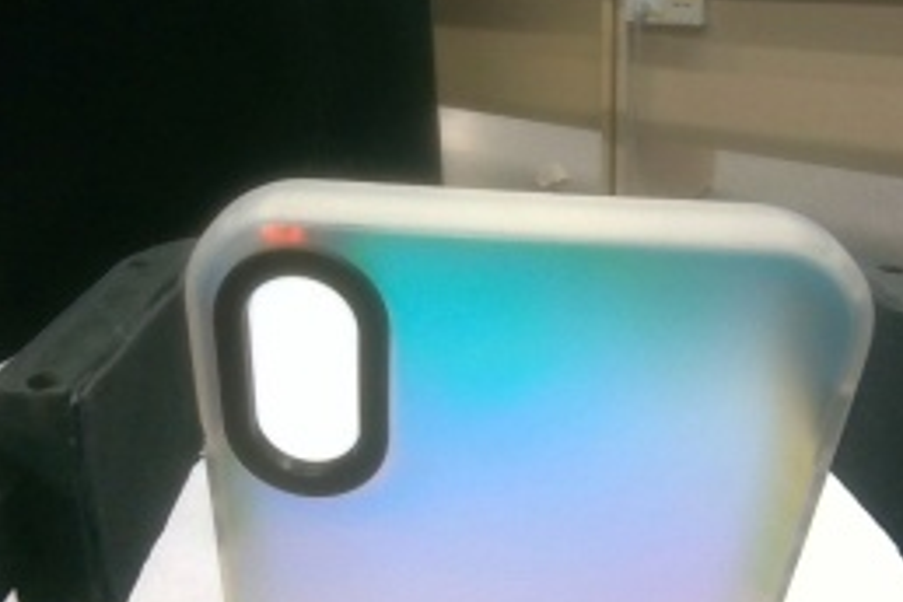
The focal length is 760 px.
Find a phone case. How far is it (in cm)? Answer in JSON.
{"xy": [610, 348], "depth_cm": 7.9}
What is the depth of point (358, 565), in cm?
8.9
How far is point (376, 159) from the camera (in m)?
1.597
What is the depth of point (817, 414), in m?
0.081
